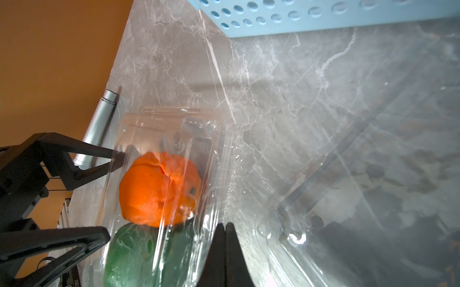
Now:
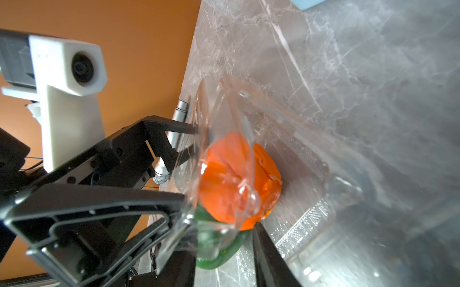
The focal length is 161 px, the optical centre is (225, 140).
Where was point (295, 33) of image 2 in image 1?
[223, 55]
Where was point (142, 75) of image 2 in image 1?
[52, 49]
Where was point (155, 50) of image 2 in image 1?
[74, 22]
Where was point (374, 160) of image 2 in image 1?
[262, 161]
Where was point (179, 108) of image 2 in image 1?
[106, 99]
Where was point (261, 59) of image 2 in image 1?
[195, 68]
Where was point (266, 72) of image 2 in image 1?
[198, 81]
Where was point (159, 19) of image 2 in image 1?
out of view
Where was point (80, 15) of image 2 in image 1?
out of view
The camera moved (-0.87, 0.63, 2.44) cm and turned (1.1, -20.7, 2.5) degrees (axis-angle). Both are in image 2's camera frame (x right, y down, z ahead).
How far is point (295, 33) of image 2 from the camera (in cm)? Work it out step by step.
Match in image 1: (223, 55)
Lens distortion: small, but non-square pixels can throw off triangulation
Estimated depth ≈ 16.5 cm
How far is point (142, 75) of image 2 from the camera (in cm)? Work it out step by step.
Match in image 1: (52, 49)
Lens distortion: small, but non-square pixels can throw off triangulation
Estimated depth ≈ 52.1 cm
